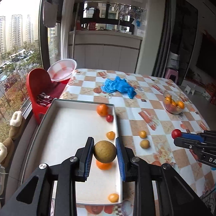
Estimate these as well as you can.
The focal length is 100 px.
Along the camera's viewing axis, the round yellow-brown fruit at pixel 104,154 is 9.6 centimetres out.
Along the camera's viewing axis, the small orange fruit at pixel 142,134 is 27.9 centimetres out.
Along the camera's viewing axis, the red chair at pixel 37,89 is 73.0 centimetres out.
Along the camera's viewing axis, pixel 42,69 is 77.2 centimetres out.
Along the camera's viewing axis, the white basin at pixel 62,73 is 118.0 centimetres out.
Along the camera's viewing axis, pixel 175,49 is 151.7 centimetres out.
